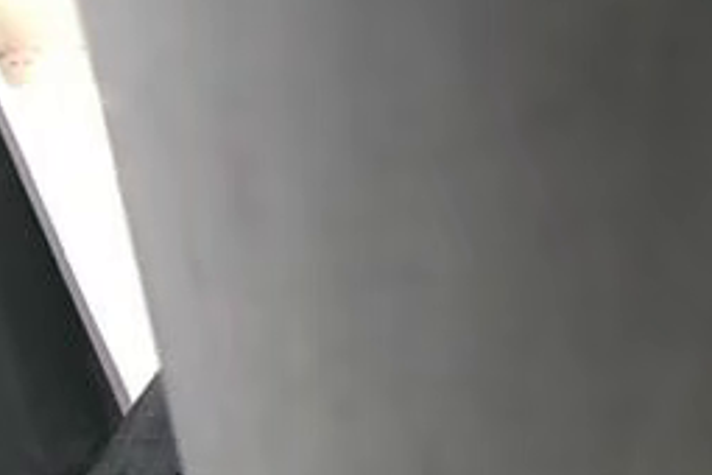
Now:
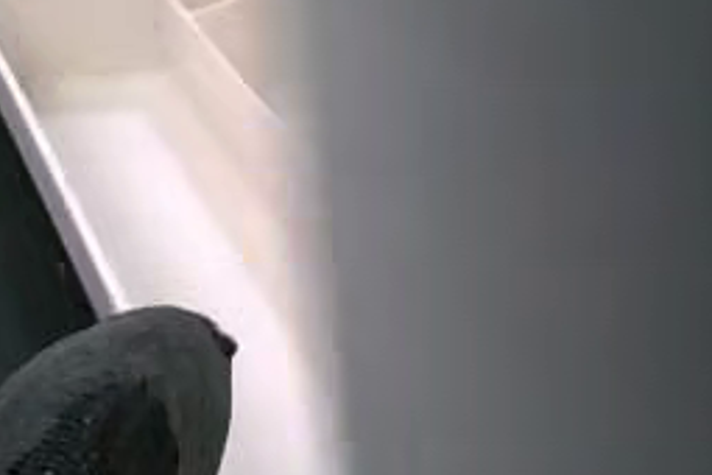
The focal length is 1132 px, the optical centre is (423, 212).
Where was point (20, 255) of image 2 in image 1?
out of view
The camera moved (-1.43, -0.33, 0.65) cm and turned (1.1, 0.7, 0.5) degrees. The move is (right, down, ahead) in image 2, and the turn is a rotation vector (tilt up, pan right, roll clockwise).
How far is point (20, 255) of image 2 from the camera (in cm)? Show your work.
In image 1: out of view, so can't triangulate
Depth ≈ 29.8 cm
